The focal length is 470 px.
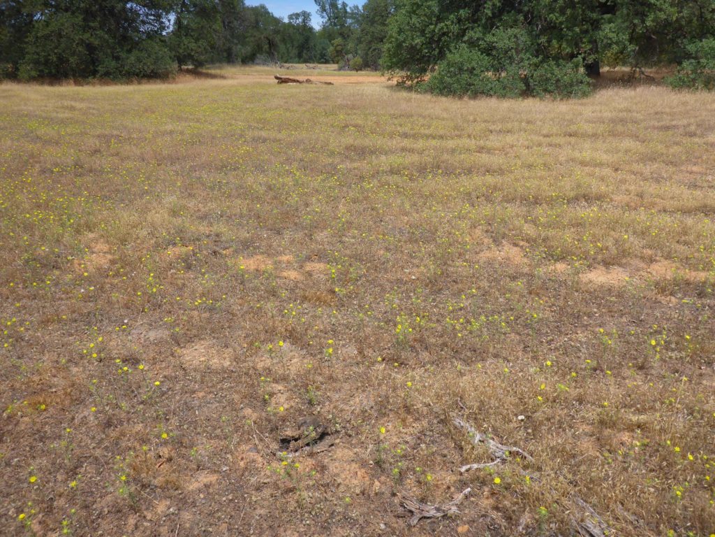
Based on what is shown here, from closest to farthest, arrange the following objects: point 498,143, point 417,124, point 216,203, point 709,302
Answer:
point 709,302 → point 216,203 → point 498,143 → point 417,124

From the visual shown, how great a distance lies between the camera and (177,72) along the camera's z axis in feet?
115

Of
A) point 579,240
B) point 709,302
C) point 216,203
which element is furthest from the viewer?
point 216,203

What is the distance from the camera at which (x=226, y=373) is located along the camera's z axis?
14.1 ft

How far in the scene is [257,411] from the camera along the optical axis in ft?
12.7

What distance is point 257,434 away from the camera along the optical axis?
363 cm

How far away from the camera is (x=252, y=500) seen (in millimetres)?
3098

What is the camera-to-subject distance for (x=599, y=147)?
38.9 feet

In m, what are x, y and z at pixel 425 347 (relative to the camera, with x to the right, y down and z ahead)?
(0.67, 0.77, 4.62)

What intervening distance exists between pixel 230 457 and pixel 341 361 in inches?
53.7

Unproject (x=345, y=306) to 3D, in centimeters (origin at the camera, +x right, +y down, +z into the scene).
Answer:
(-14, 43, 535)

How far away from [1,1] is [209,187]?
30.7 m

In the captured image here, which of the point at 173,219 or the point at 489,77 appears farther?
the point at 489,77

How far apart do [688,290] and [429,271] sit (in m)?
2.99

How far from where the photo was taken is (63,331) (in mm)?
4918

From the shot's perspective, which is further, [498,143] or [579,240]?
[498,143]

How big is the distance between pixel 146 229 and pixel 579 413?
6.30m

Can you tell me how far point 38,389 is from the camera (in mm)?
4078

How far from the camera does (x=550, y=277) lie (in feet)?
19.2

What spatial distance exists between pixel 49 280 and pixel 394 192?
5747mm

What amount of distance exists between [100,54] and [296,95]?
53.5ft

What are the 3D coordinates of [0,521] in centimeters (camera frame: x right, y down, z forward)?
(-223, 158, 295)

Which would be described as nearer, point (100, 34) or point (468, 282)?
point (468, 282)
